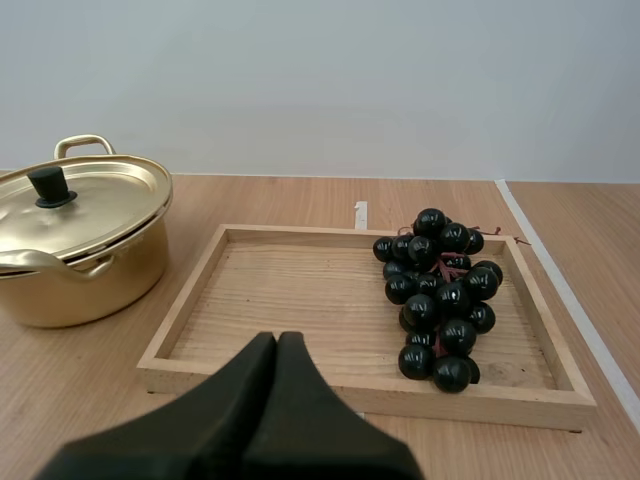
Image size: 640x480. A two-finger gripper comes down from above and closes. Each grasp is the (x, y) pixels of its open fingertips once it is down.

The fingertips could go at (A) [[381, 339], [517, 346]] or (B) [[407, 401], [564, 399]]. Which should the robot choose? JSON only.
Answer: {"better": "A", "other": "off_balance"}

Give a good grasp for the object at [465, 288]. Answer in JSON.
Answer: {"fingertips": [[398, 330], [506, 289]]}

